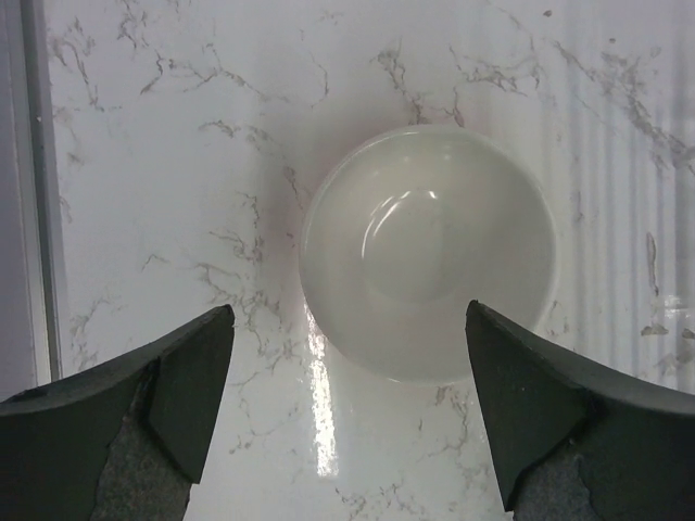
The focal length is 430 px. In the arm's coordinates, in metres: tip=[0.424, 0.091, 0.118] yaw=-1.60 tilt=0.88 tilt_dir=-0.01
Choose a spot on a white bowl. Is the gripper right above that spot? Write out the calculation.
White bowl: pixel (428, 223)
Spot straight below the gripper: (355, 297)
Error right in the picture ≈ 0.042 m
Error up in the picture ≈ 0.040 m
Picture right, in the arm's axes = (cos(yaw), sin(yaw)) = (cos(-1.60), sin(-1.60)) = (-0.029, -1.000)
Picture up, in the arm's axes = (-sin(yaw), cos(yaw)) = (1.000, -0.029)
Move = error right · picture right + error up · picture up = 0.042 · (-0.029, -1.000) + 0.040 · (1.000, -0.029) = (0.039, -0.043) m
Goal = tip + move = (0.424, 0.091) + (0.039, -0.043) = (0.463, 0.048) m
Distance to move = √(0.039² + (-0.043)²) = 0.058 m
Lined up (within 0.02 m)? 0.058 ≥ 0.02, so no
